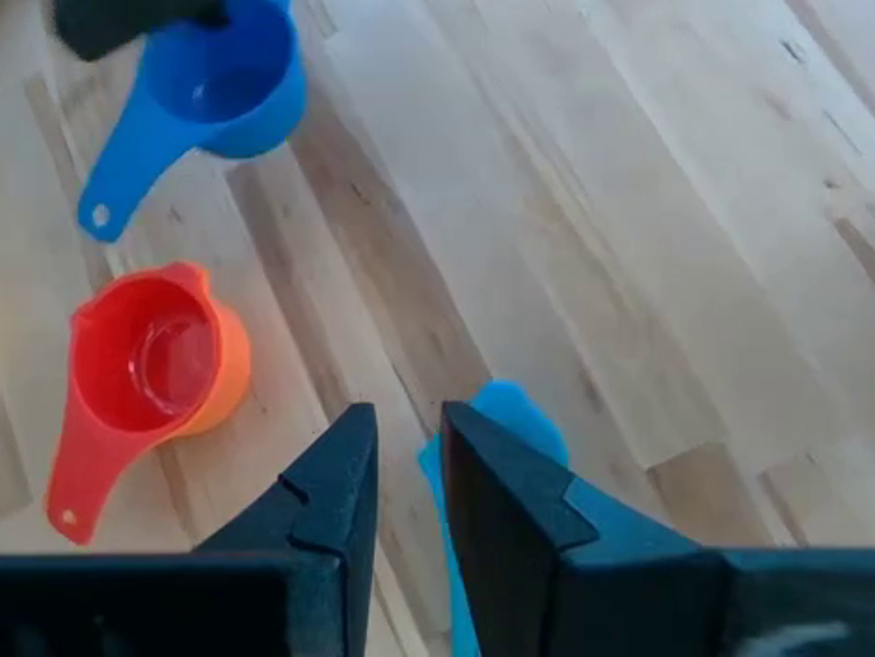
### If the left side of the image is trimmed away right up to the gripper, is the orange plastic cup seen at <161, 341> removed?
Yes

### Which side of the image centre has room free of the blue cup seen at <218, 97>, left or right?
Right

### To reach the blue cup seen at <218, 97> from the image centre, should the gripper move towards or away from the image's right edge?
Away from

